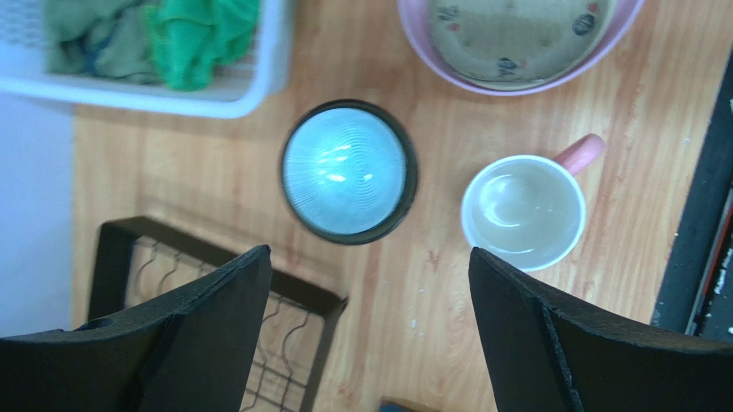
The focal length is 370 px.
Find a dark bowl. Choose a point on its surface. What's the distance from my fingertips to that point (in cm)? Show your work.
Where the fingertips would meet: at (369, 257), depth ≈ 14.9 cm
Dark bowl: at (349, 171), depth ≈ 36.6 cm
Ahead = object depth - fingertip depth = 36.6 - 14.9 = 21.7 cm
Right of the fingertips ≈ -2.1 cm
Down from the fingertips ≈ -5.6 cm
Straight-line distance = √(ahead² + right² + down²) = √(21.7² + (-2.1)² + (-5.6)²) = 22.5 cm
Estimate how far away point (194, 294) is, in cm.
9.1
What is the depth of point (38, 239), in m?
0.479
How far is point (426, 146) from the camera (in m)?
0.372
